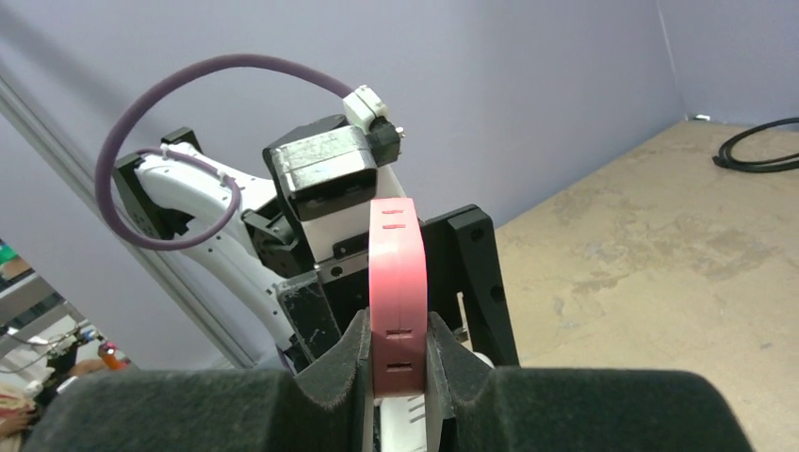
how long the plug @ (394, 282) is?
about 6.4 cm
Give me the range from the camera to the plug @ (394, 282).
about 11.4 cm
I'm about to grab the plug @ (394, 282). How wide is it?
about 1.6 cm
